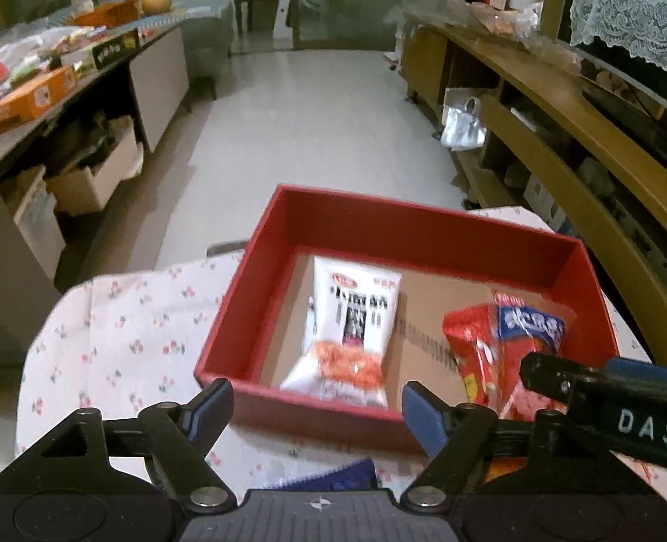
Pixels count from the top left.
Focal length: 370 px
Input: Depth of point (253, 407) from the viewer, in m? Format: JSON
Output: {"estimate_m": 0.202}
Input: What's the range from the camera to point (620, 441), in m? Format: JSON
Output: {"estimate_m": 0.087}
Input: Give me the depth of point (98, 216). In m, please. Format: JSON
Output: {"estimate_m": 0.632}
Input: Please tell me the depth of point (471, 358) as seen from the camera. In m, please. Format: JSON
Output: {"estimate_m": 0.255}
